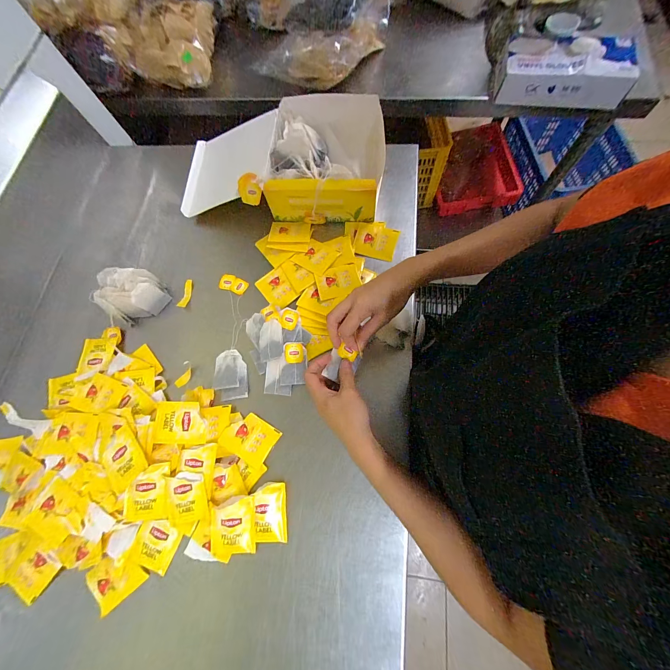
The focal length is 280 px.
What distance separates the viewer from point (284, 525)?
369 millimetres

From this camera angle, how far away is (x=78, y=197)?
553mm

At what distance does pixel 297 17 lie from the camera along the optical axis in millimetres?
646

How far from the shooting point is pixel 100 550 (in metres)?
0.372

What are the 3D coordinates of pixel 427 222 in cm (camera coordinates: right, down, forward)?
(45.9, -56.0, 141.2)

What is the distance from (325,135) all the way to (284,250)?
0.256m

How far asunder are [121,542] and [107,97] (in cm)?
100.0

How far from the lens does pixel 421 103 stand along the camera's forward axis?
69.7cm

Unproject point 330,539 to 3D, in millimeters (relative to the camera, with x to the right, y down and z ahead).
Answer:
(-6, 263, 364)

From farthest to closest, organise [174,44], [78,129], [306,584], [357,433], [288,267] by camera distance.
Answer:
[174,44]
[78,129]
[288,267]
[306,584]
[357,433]

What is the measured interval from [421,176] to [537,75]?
700 millimetres

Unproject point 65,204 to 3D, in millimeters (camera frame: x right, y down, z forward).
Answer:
(-508, -245, 534)

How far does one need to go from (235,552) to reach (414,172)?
674mm

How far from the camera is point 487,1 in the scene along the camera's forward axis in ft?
2.452

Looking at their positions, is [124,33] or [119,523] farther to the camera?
[124,33]

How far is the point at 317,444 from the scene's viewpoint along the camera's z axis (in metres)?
0.396

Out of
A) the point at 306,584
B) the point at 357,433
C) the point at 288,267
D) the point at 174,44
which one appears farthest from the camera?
the point at 174,44

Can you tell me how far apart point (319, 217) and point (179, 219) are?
273mm

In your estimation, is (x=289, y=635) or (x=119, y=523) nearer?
(x=289, y=635)

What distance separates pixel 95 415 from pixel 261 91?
0.804m

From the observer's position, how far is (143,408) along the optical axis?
1.378 ft

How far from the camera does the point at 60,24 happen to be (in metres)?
0.637
